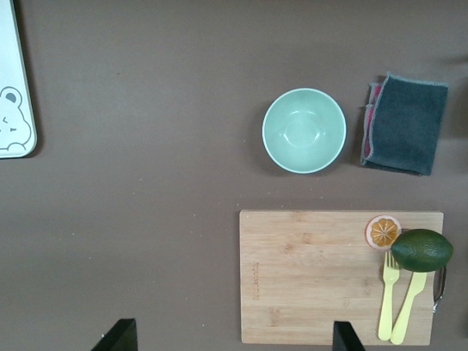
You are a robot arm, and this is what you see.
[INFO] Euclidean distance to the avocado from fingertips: 404 mm
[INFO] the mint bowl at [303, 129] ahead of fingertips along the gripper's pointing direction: 371 mm
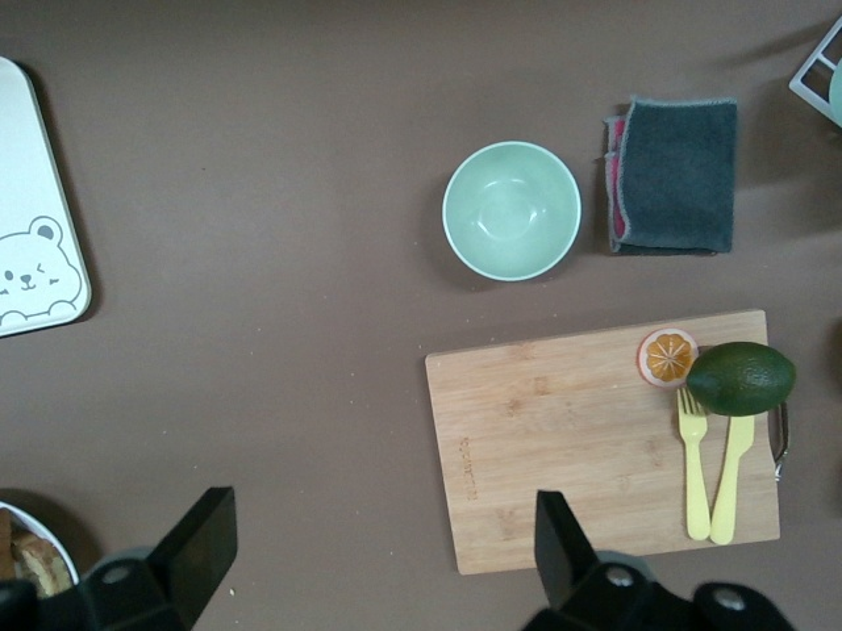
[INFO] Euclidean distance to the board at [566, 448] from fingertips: 386 mm
